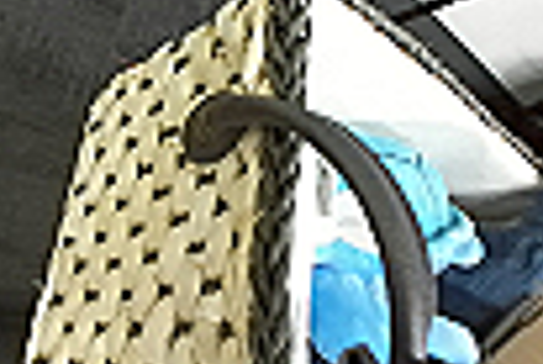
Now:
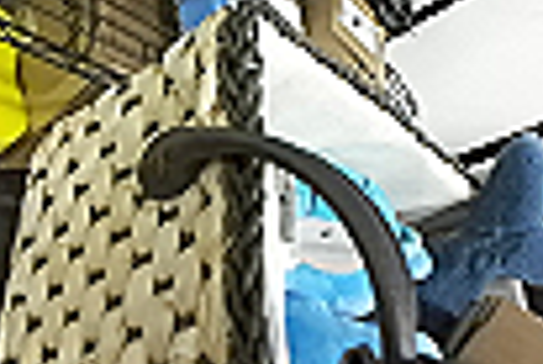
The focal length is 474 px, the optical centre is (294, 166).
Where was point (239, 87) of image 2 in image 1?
moved
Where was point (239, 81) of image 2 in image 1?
moved
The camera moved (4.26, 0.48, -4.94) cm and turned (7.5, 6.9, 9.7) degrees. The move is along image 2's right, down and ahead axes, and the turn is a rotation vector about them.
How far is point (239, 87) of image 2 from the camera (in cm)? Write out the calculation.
Same point in image 1: it moved, so can't triangulate
Depth by eye ≈ 21.1 cm
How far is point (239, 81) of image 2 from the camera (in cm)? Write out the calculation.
Same point in image 1: it moved, so can't triangulate
Depth by eye ≈ 21.3 cm
